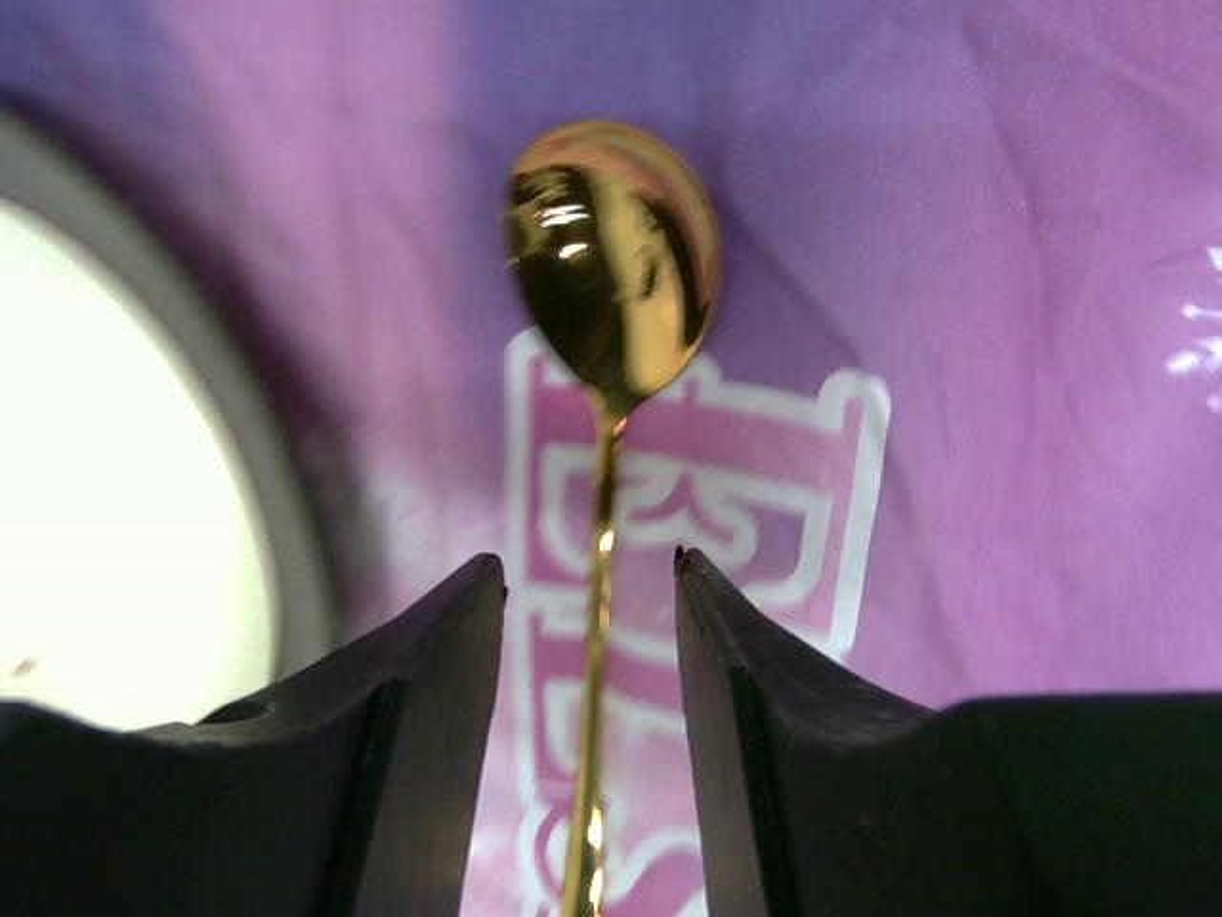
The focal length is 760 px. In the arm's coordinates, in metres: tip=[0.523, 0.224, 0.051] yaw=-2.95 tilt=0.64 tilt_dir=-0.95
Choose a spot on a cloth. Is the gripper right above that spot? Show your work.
Cloth: pixel (940, 434)
Where the gripper would land: (610, 535)
Offset right in the image ≈ 0.063 m
Offset up in the image ≈ 0.026 m
Image right, in the arm's axes = (cos(yaw), sin(yaw)) = (cos(-2.95), sin(-2.95)) = (-0.982, -0.190)
Image up, in the arm's axes = (-sin(yaw), cos(yaw)) = (0.190, -0.982)
Move = offset right × image right + offset up × image up = 0.063 × (-0.982, -0.190) + 0.026 × (0.190, -0.982) = (-0.057, -0.038) m
Target = tip + move = (0.523, 0.224) + (-0.057, -0.038) = (0.466, 0.186) m
Distance to move = √((-0.057)² + (-0.038)²) = 0.069 m
Lined up (within 0.02 m)? 0.069 ≥ 0.02, so no
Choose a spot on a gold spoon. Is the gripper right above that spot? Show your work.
Gold spoon: pixel (613, 224)
Where the gripper would land: (610, 535)
Offset right in the image ≈ 0.009 m
Offset up in the image ≈ 0.063 m
Image right, in the arm's axes = (cos(yaw), sin(yaw)) = (cos(-2.95), sin(-2.95)) = (-0.982, -0.190)
Image up, in the arm's axes = (-sin(yaw), cos(yaw)) = (0.190, -0.982)
Move = offset right × image right + offset up × image up = 0.009 × (-0.982, -0.190) + 0.063 × (0.190, -0.982) = (0.003, -0.064) m
Target = tip + move = (0.523, 0.224) + (0.003, -0.064) = (0.526, 0.160) m
Distance to move = √(0.003² + (-0.064)²) = 0.064 m
Lined up (within 0.02 m)? 0.064 ≥ 0.02, so no
